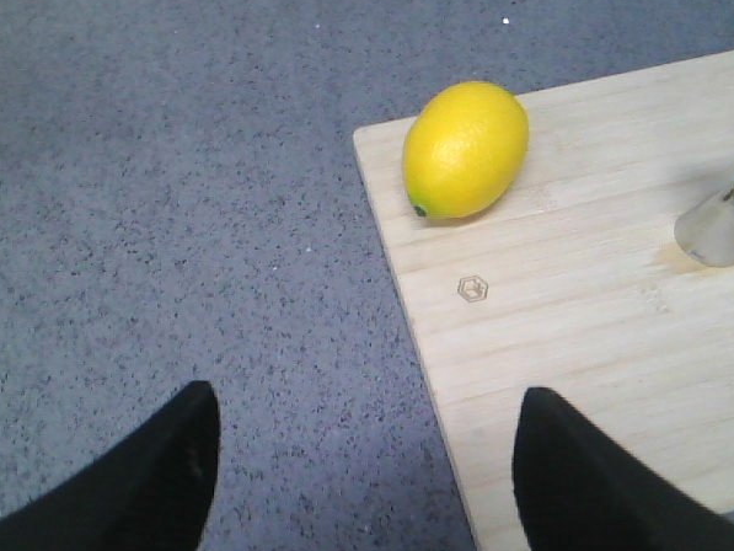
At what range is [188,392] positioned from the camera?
4.24 inches

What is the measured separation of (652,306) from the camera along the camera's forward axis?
13.24 inches

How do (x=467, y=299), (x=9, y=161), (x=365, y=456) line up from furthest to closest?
(x=9, y=161)
(x=467, y=299)
(x=365, y=456)

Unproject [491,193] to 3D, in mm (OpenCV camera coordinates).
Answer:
(70, -46, 338)

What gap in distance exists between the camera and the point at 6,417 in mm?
338

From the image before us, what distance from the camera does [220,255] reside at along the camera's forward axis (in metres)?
0.384

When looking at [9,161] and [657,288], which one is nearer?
[657,288]

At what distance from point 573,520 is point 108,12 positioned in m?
0.545

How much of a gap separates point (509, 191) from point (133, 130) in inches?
10.64

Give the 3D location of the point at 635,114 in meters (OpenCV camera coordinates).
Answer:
(0.180, -0.108, 0.405)

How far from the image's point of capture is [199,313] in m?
0.365

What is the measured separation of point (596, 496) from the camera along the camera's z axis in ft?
0.275

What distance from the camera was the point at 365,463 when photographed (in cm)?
31.8

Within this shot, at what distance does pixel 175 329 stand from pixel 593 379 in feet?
0.771

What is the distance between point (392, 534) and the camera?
0.301m

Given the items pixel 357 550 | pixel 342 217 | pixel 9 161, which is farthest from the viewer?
pixel 9 161

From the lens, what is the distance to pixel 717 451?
0.974ft

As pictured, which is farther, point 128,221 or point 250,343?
point 128,221

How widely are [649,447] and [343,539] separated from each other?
0.155 metres

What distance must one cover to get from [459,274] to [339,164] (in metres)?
0.125

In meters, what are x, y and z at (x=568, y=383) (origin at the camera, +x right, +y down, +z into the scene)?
(0.104, 0.056, 0.317)

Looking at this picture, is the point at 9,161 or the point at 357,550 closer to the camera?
the point at 357,550

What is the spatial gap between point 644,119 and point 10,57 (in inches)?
18.89
